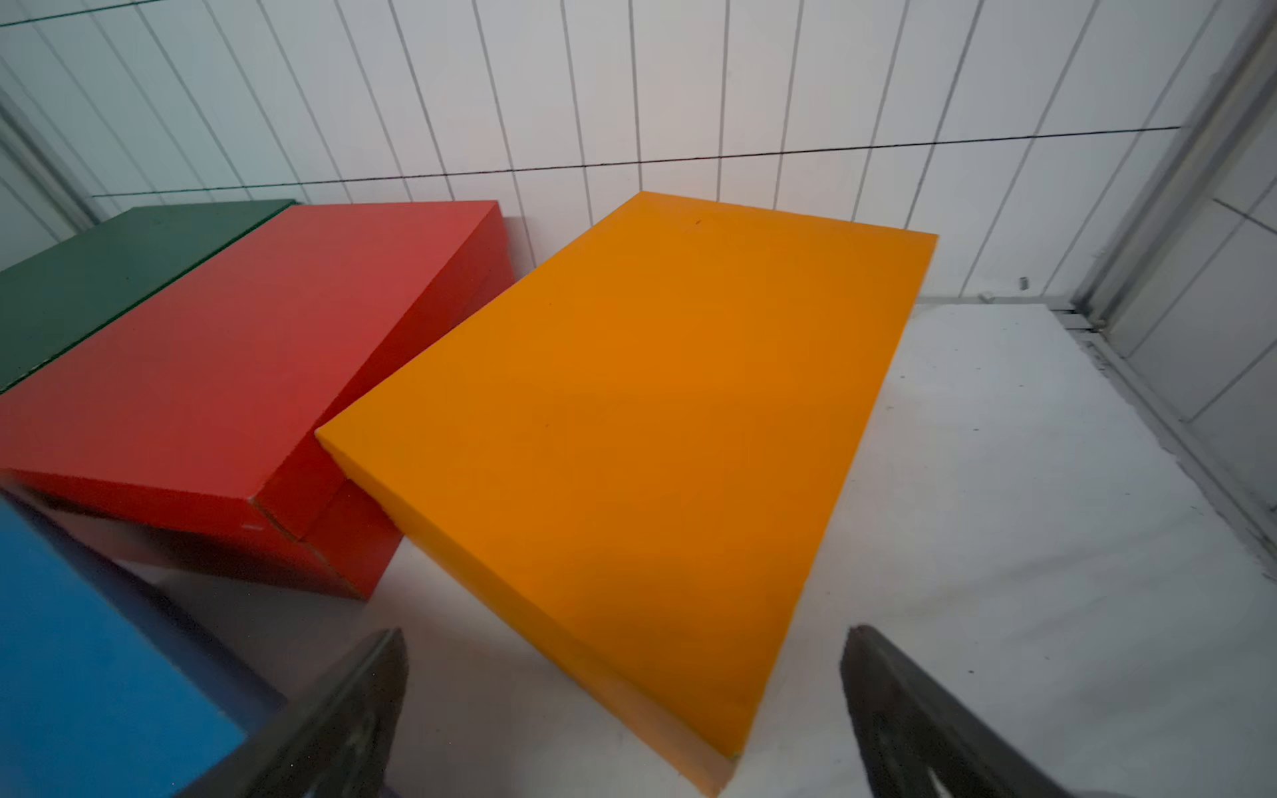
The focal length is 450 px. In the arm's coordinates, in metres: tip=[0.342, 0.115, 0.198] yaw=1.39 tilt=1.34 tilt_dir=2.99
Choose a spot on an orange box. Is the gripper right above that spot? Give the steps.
Orange box: at (609, 450)
Where the gripper would land: (649, 746)
Gap right in the image ≈ -0.015 m
Gap up in the image ≈ 0.110 m
Image right, in the arm's axes = (cos(yaw), sin(yaw)) = (cos(1.39), sin(1.39)) = (0.180, 0.984)
Image up, in the arm's axes = (-sin(yaw), cos(yaw)) = (-0.984, 0.180)
Move = gap right × image right + gap up × image up = -0.015 × (0.180, 0.984) + 0.110 × (-0.984, 0.180) = (-0.111, 0.005) m
New position = tip + move = (0.342, 0.115) + (-0.111, 0.005) = (0.231, 0.120) m
Length of the move = √((-0.111)² + 0.005²) = 0.111 m
Lined up (within 0.02 m)? 0.111 ≥ 0.02, so no
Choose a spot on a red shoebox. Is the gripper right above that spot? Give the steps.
Red shoebox: at (161, 427)
Where the gripper would land: (649, 746)
Gap right in the image ≈ -0.282 m
Gap up in the image ≈ 0.148 m
Image right, in the arm's axes = (cos(yaw), sin(yaw)) = (cos(1.39), sin(1.39)) = (0.180, 0.984)
Image up, in the arm's axes = (-sin(yaw), cos(yaw)) = (-0.984, 0.180)
Move = gap right × image right + gap up × image up = -0.282 × (0.180, 0.984) + 0.148 × (-0.984, 0.180) = (-0.196, -0.251) m
New position = tip + move = (0.342, 0.115) + (-0.196, -0.251) = (0.146, -0.136) m
Length of the move = √((-0.196)² + (-0.251)²) = 0.318 m
Lined up (within 0.02 m)? 0.318 ≥ 0.02, so no
